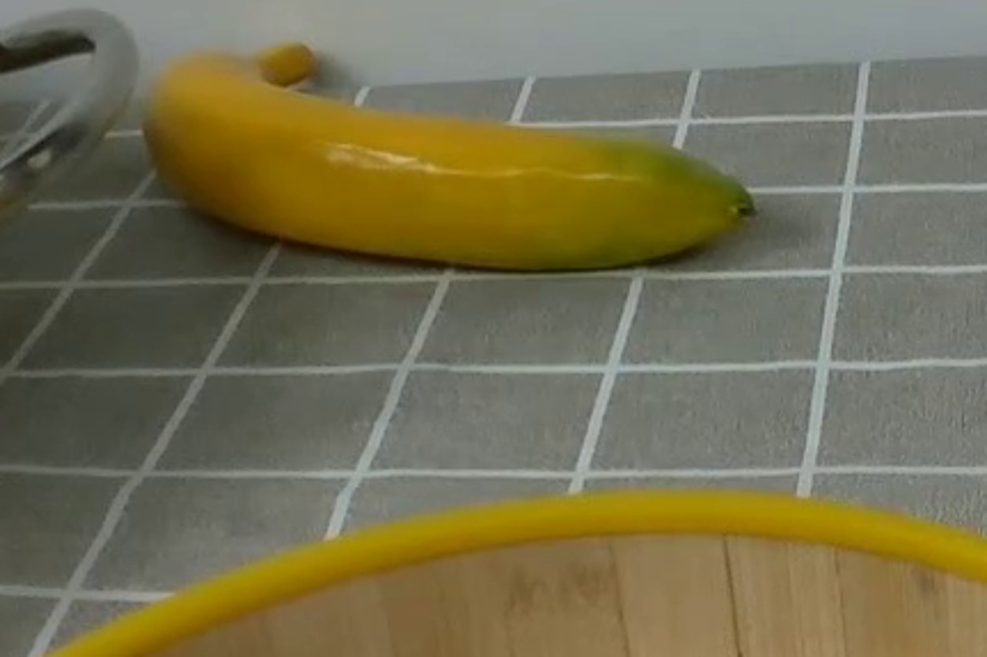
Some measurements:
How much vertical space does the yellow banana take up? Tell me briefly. Its top is 1.4 in up.
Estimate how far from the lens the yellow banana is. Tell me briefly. I'd estimate 20.6 in.
